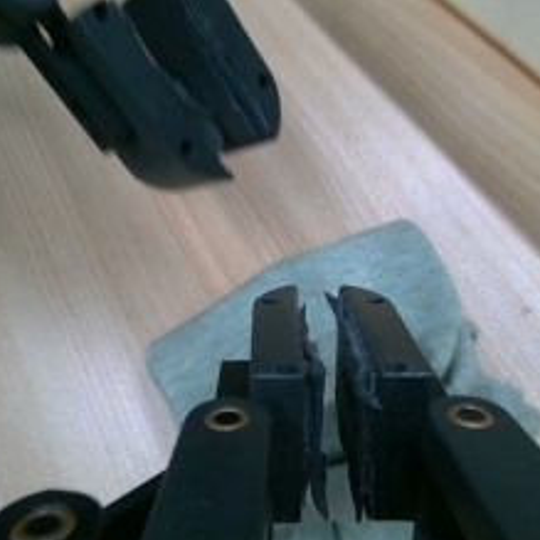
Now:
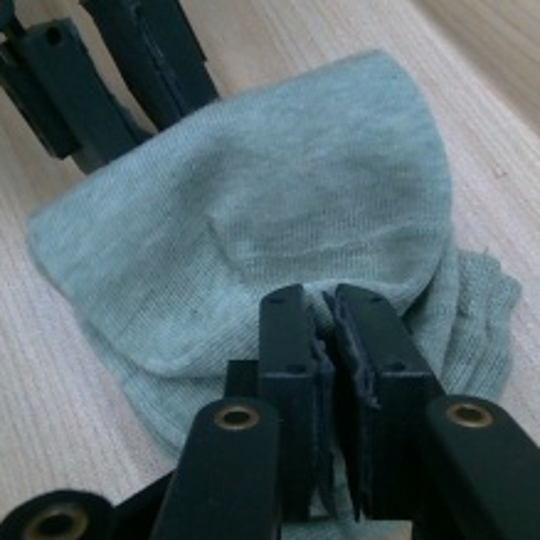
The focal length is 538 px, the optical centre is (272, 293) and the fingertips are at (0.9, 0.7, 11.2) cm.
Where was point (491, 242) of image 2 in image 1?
[519, 371]
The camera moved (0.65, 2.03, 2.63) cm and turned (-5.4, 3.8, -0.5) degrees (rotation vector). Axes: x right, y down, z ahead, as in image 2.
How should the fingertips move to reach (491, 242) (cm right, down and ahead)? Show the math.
Same point in image 1: (519, 371)
Lens distortion: small
Corrected for the turn = (519, 371) rotated by (5.4, -3.8, 0.5) degrees = (475, 320)
Disparity in y = 320 − 242 = 78 px
Pixels from centre = 320 − 293 = 27 px
Depth = (focal length × move down − pixels from centre × move ahead) / disparity = (538 × 2.03 − 27 × 2.63) / 78 = (1092.14 − 71.01) / 78 = 1021.13 / 78 = 13.1 cm
Right of the camera = (x − centre x) × depth / focal length = (491 − 272) × 13.1 / 538 = 5.3 cm
Down from the camera = (y − centre y) × depth / focal length = (242 − 293) × 13.1 / 538 = -1.2 cm
Offset = (right, down, depth) − fingertips = (5.3, -1.2, 13.1) − (0.9, 0.7, 11.2) = (4.4, -1.9, 1.9) cm
Would closing now pinch that exact spot? no
